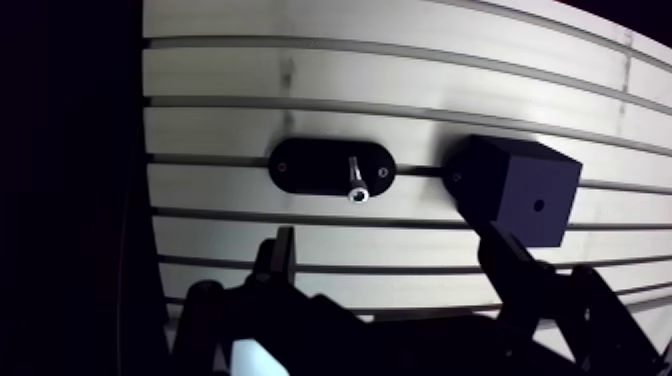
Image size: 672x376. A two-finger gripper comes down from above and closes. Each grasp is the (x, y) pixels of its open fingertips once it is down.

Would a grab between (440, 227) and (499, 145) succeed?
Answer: No

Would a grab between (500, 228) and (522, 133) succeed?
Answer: Yes

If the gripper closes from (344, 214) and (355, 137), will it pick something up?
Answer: Yes

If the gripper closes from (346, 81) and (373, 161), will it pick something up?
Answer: No

